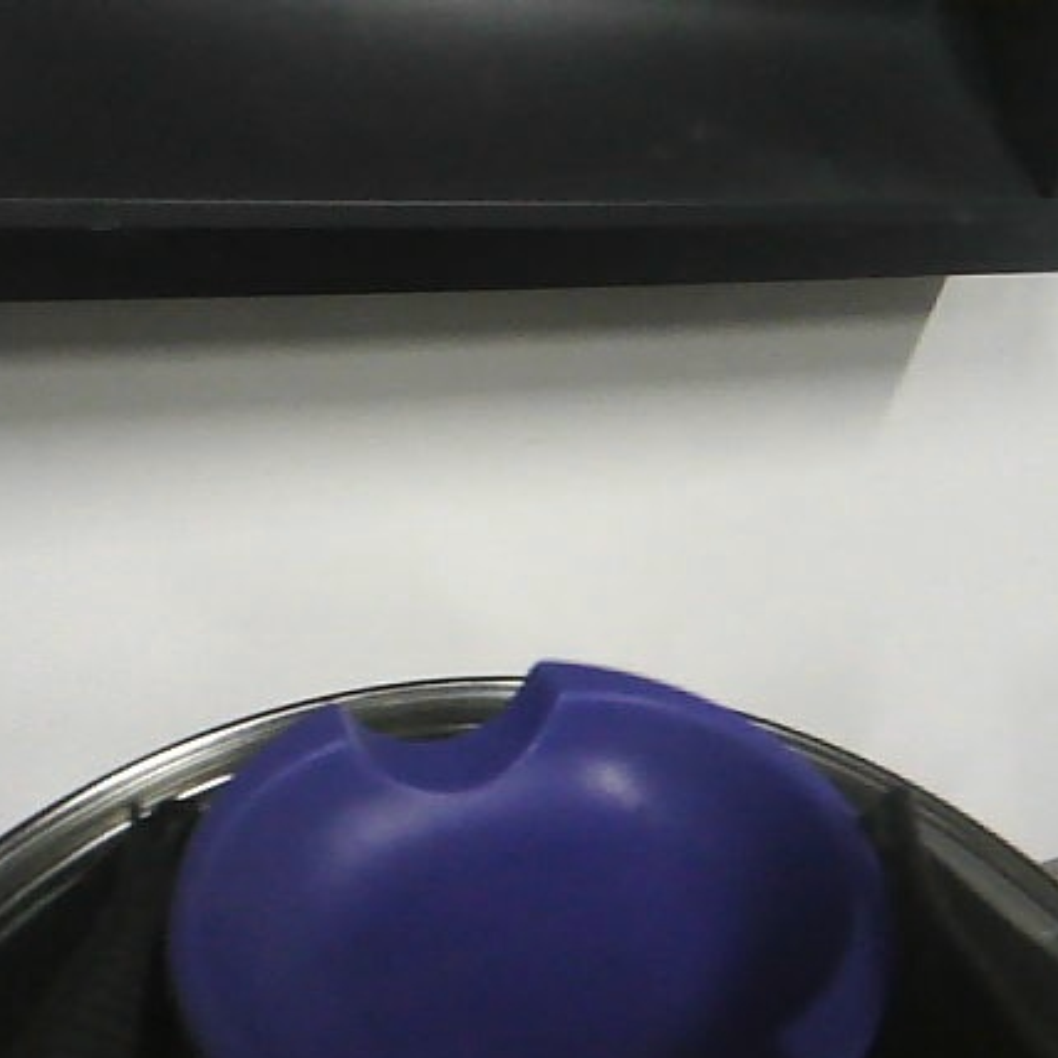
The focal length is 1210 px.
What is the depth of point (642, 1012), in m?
0.086
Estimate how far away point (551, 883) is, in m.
0.093
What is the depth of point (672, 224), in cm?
34.0
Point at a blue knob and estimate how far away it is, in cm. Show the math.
Position in the image: (563, 947)
Edges: (172, 926), (885, 926)
Size in pixels = 885 - 172 = 713 px
Physical size ≈ 5.1 cm
Depth = focal length * physical size / size in pixels = 1210 * 5.1 / 713 = 8.7 cm
